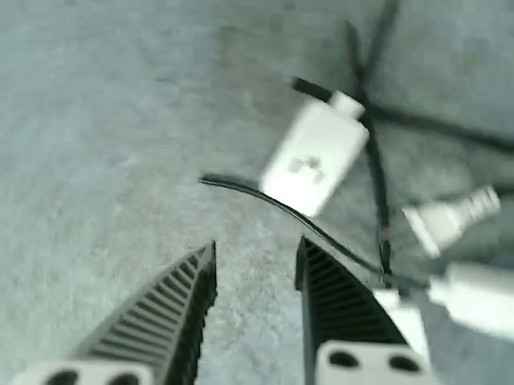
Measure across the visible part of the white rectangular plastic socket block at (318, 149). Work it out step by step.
Real span ≈ 4.9 cm
Opposite edges: (287, 204), (341, 112)
Apparent span = √((341 − 287)² + (204 − 112)²) = 107 px
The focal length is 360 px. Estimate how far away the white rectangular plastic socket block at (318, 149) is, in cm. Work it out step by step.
Depth = focal length × real span / apparent span = 360 × 4.9 / 107 = 16.5 cm
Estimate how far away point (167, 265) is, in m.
0.22
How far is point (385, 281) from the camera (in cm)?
18.5
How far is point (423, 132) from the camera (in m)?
0.17
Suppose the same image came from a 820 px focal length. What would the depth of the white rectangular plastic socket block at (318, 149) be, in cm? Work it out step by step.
Depth = focal length × real span / apparent span = 820 × 4.9 / 107 = 37.6 cm
